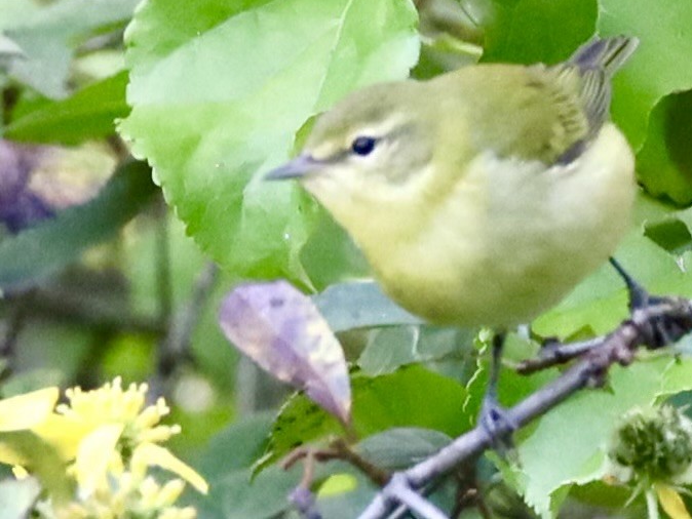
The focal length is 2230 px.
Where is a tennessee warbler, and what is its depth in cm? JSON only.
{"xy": [477, 186], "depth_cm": 51.2}
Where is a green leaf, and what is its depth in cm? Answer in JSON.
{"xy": [273, 53], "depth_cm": 49.4}
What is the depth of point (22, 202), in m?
0.65
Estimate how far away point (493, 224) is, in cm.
49.7
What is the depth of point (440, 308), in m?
0.49
